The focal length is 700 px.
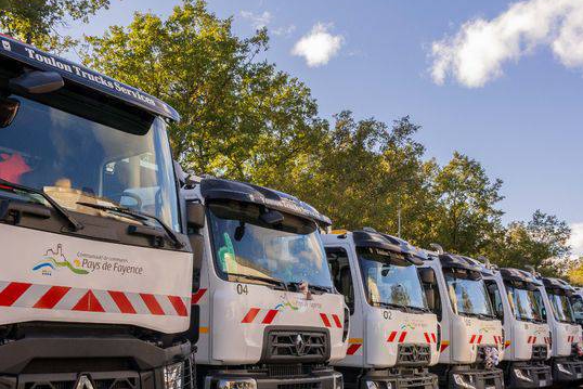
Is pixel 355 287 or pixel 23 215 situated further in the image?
pixel 355 287

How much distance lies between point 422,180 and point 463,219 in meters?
7.98

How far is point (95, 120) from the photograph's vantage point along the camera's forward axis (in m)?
4.65

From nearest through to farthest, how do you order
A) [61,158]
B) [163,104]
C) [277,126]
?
[61,158] → [163,104] → [277,126]

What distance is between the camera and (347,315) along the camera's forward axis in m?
8.04

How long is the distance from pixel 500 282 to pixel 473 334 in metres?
2.67

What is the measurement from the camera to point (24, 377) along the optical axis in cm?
364

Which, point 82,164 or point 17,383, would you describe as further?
point 82,164

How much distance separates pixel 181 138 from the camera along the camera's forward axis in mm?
19019

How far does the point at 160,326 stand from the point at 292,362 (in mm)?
2608

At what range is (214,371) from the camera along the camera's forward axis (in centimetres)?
632

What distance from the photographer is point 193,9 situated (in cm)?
2097

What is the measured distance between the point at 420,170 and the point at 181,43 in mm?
15308

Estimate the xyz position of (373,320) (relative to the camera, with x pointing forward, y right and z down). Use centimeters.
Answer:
(901, 105, 162)

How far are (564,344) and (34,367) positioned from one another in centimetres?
1509

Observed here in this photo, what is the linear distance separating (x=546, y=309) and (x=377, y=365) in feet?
28.3

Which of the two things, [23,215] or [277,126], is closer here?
[23,215]

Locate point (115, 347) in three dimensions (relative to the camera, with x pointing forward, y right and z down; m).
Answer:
(4.08, -1.05, 0.91)

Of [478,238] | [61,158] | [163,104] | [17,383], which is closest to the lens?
[17,383]

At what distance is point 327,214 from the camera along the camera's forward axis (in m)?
23.3

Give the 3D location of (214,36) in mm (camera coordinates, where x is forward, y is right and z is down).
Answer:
(20636, -2278, -4616)

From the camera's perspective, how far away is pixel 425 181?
37395mm

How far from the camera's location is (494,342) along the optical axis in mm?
12405
